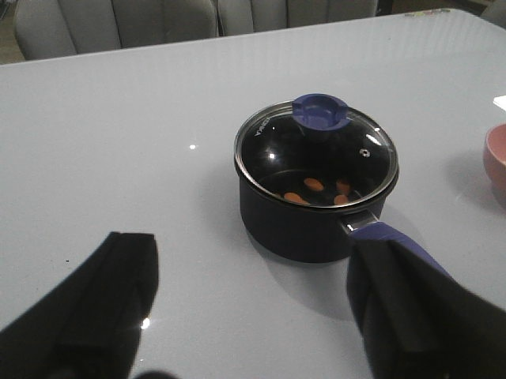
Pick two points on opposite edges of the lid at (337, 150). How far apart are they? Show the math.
Real size ≈ 16.9 cm
Endpoints: (236, 150), (394, 150)
Size in pixels = 394 - 236 = 158 px
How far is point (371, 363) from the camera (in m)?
0.092
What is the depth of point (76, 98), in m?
0.682
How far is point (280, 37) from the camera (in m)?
0.899
